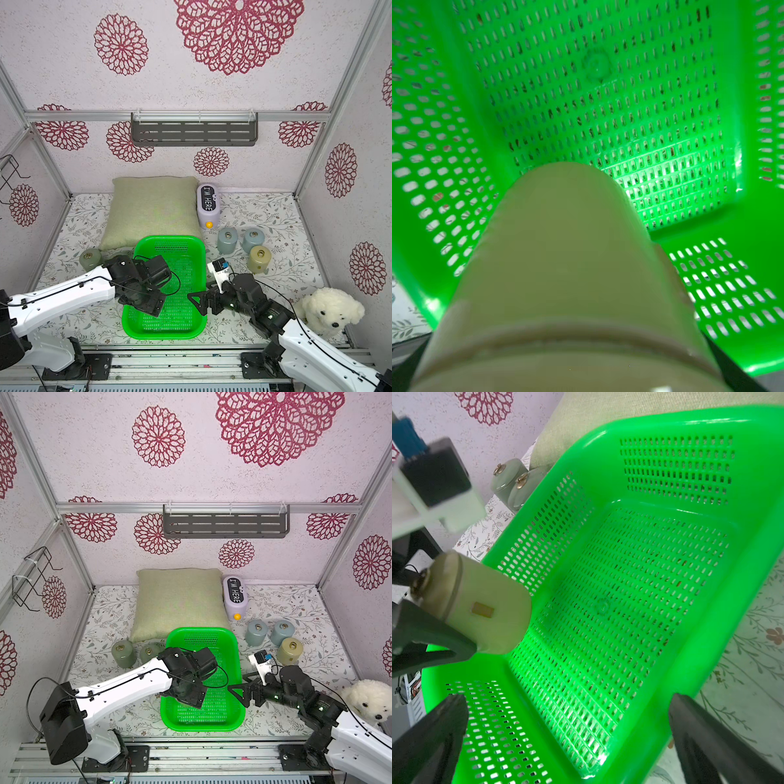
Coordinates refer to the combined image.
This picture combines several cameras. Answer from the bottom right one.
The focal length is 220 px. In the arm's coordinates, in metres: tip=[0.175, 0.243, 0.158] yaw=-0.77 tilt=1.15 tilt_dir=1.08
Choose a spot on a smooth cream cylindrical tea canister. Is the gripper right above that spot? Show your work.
Smooth cream cylindrical tea canister: at (477, 606)
Going straight down, the gripper lands at: (655, 730)
Error right in the image ≈ -0.091 m
Error up in the image ≈ 0.075 m
Image right, in the arm's axes = (cos(yaw), sin(yaw)) = (cos(-0.77), sin(-0.77)) = (0.718, -0.696)
Image up, in the arm's axes = (-sin(yaw), cos(yaw)) = (0.696, 0.718)
Move = error right × image right + error up × image up = -0.091 × (0.718, -0.696) + 0.075 × (0.696, 0.718) = (-0.013, 0.117) m
Goal = tip + move = (0.175, 0.243) + (-0.013, 0.117) = (0.162, 0.360) m
Distance to move = √((-0.013)² + 0.117²) = 0.118 m
Lined up (within 0.02 m)? 0.118 ≥ 0.02, so no
